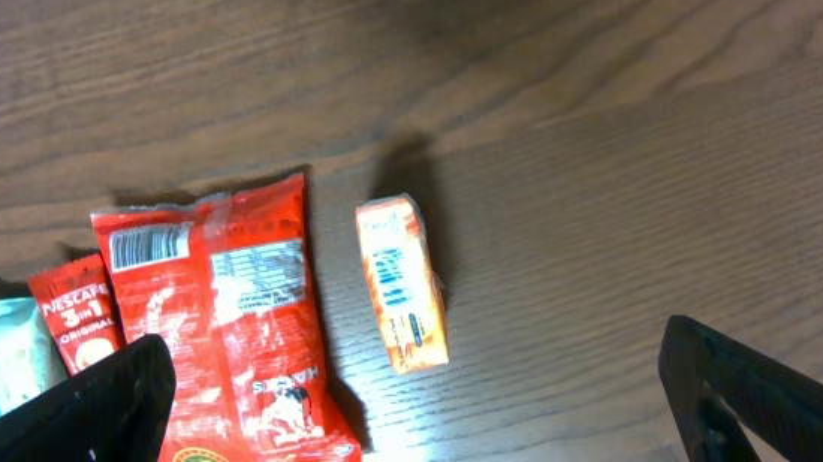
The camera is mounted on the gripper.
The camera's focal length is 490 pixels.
Input: Which is closer to the robot gripper's fingertips: the red packet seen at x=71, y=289, or the small orange box seen at x=400, y=277?
Output: The small orange box
Input: Would moving right or moving left take the gripper away from the barcode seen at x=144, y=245?
Output: Right
Input: Does 6 cm of forward motion undershoot the barcode, in terms of where the gripper's fingertips end up? Yes or no?
Output: Yes
